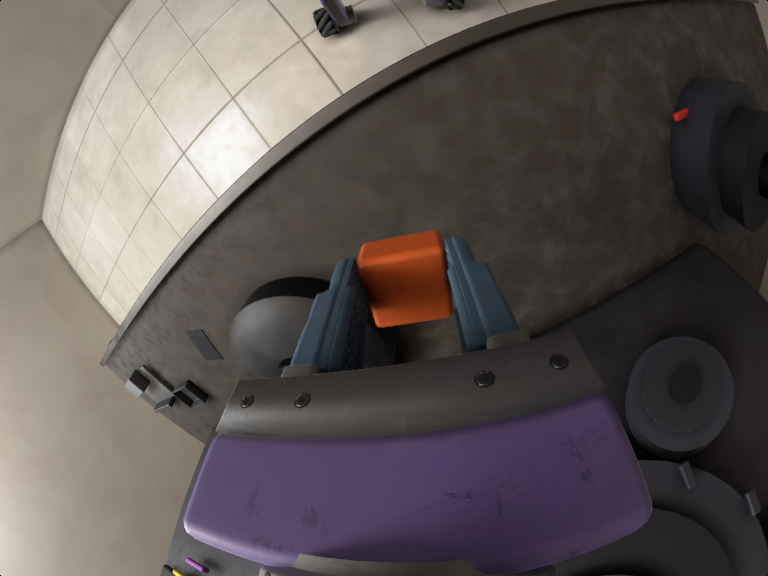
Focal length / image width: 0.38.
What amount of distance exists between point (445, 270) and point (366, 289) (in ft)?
0.14

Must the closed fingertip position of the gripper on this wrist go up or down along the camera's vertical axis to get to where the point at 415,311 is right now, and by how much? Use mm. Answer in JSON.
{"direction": "down", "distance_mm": 22}

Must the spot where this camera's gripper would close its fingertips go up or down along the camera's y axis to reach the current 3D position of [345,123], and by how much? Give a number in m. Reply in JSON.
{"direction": "up", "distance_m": 0.176}

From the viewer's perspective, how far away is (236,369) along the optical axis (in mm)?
546

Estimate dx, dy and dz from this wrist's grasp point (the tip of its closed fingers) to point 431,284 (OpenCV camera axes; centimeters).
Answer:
(1.3, 0.7, -0.5)

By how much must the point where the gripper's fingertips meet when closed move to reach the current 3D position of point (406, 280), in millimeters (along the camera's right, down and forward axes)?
(0, 5, -6)

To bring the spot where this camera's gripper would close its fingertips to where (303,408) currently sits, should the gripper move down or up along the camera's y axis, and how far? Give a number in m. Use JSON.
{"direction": "down", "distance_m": 0.038}

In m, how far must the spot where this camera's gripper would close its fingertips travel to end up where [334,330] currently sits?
0.06

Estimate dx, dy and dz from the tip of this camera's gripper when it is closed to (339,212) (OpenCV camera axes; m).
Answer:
(-0.067, -0.085, 0.196)

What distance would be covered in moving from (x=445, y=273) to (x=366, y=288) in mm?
42

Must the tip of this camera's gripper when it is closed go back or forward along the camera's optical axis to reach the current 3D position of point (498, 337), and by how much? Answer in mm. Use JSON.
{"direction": "back", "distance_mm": 76}

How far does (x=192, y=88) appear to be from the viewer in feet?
2.27

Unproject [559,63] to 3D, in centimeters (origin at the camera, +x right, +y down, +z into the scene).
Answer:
(20.5, -26.3, 22.0)

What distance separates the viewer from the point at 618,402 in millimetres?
261

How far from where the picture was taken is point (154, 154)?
0.82 m

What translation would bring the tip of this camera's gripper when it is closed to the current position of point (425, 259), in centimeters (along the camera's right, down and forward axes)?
(0.9, -0.5, -1.3)

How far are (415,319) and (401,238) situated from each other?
0.05 meters

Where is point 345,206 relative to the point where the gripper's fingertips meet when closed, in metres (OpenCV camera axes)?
(-0.059, -0.091, 0.192)

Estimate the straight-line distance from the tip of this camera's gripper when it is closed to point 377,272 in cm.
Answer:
1.6

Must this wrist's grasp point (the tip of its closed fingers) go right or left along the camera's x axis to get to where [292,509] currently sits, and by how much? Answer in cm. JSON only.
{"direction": "left", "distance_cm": 2.8}
